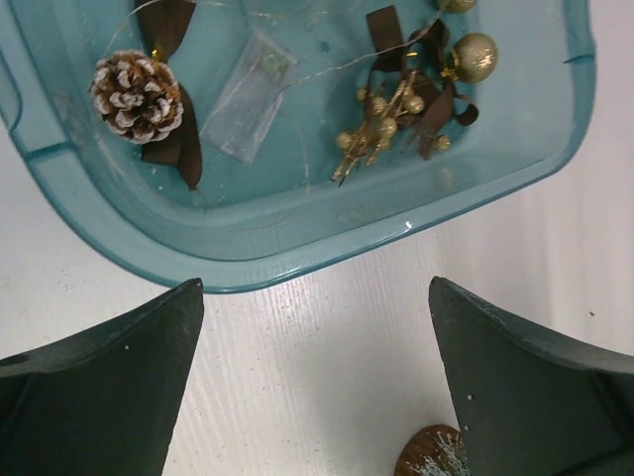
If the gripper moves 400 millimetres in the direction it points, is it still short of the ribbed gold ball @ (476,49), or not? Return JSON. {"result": false}
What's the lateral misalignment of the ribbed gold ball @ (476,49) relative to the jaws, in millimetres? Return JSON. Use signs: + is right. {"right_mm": 126}
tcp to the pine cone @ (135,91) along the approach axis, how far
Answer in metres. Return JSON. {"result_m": 0.09}
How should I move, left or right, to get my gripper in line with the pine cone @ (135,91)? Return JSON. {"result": "left"}
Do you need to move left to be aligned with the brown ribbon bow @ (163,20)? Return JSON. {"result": true}
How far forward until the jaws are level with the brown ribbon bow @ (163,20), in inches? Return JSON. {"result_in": 6}
